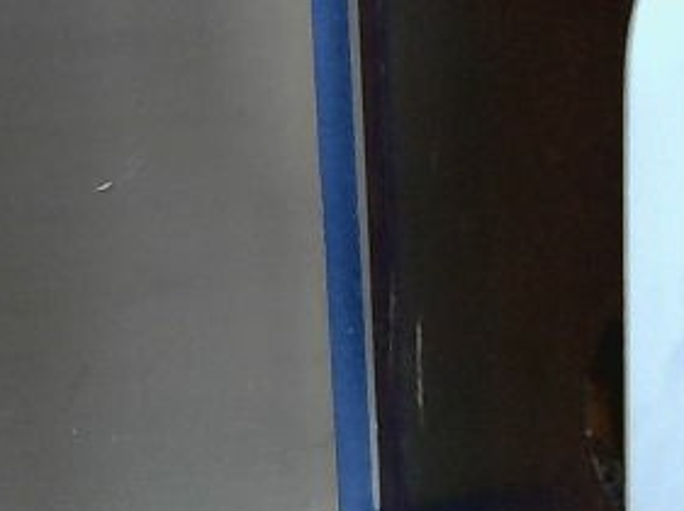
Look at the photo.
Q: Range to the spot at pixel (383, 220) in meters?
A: Roughly 0.281 meters.
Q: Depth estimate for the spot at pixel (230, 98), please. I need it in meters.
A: I'd estimate 0.274 meters.
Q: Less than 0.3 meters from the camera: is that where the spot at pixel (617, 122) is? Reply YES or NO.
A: YES
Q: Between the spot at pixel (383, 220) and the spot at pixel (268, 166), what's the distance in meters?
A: It's about 0.031 meters.
